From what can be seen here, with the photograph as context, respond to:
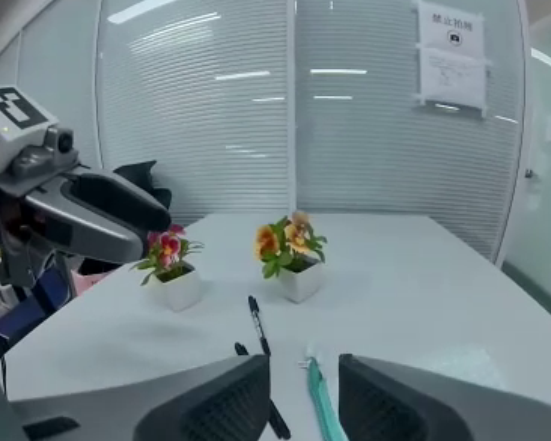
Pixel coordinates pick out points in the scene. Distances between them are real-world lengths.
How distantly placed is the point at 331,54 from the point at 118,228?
102.7 cm

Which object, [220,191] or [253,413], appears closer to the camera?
[253,413]

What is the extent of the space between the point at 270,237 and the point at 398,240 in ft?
1.561

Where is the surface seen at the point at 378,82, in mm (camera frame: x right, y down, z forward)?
(410, -586, 816)

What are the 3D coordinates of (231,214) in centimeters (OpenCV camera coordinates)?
(-20.0, -2.8, 102.5)

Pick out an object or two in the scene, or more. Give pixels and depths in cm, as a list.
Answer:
- zipper (328, 428): 16.0 cm

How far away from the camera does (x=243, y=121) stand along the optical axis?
37.84 inches

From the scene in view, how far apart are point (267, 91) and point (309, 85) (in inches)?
6.97

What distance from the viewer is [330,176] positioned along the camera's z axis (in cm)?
96.0

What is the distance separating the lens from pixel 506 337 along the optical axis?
224mm

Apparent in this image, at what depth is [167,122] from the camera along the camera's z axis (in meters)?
1.027

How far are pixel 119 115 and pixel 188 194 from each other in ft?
1.984

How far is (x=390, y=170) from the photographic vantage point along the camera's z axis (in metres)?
0.898

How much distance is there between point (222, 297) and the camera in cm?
42.0

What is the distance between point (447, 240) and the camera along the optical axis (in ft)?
2.028

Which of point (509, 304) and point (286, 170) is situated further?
point (286, 170)

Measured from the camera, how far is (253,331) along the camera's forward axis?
325mm

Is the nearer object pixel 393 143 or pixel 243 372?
pixel 243 372
